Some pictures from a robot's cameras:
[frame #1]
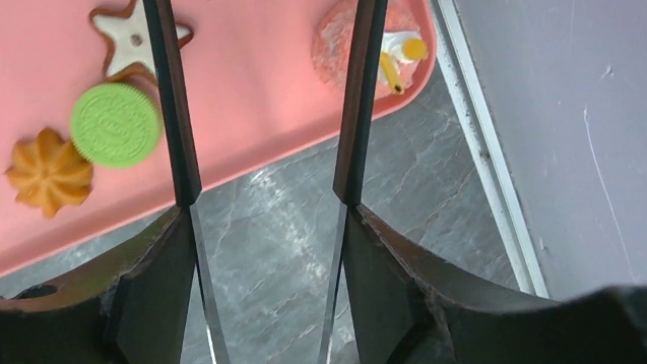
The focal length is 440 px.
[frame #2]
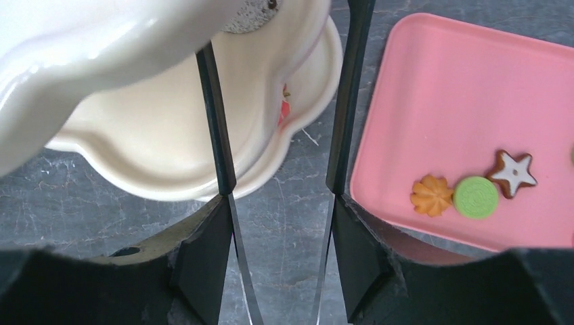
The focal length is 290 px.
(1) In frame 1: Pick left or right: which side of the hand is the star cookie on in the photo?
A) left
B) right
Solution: A) left
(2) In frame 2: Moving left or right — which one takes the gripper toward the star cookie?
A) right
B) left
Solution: A) right
